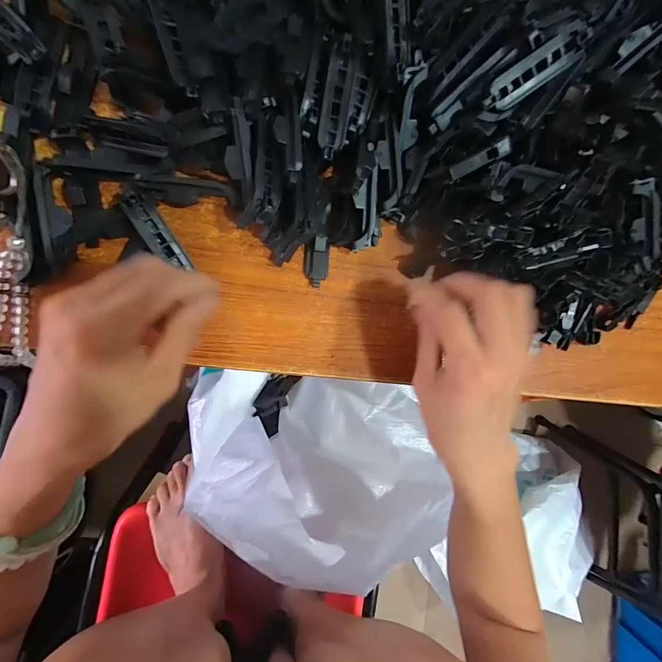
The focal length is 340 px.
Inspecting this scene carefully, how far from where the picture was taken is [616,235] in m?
0.260

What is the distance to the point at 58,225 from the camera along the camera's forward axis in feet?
0.746

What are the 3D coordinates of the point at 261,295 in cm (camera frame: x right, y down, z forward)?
(-5.4, -2.7, 26.1)

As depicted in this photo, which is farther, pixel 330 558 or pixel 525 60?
pixel 330 558

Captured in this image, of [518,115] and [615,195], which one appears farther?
[615,195]

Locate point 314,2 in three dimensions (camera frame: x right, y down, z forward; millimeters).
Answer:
(-10, -207, 215)

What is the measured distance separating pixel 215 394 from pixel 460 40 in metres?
0.336

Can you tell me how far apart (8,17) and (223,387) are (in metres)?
0.296

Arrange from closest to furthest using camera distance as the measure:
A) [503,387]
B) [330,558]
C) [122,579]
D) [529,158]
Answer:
[503,387] < [529,158] < [330,558] < [122,579]

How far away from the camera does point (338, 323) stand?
0.892 feet

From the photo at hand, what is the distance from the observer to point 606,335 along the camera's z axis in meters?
0.307

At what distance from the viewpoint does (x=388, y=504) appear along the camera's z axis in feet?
1.547

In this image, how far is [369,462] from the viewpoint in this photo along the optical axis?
0.501 metres

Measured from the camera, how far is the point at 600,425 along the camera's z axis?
122.1cm

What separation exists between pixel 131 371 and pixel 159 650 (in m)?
0.180

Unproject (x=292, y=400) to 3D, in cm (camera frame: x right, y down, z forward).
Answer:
(-6.5, 11.7, 57.1)

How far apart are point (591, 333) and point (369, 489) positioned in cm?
33.4

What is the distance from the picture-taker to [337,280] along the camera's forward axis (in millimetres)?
271

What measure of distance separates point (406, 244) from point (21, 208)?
265 millimetres

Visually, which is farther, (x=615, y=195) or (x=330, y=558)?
(x=330, y=558)

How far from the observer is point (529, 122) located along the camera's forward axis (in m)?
0.221

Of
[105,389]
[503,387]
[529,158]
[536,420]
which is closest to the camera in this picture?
[105,389]

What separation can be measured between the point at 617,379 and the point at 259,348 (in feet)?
1.055
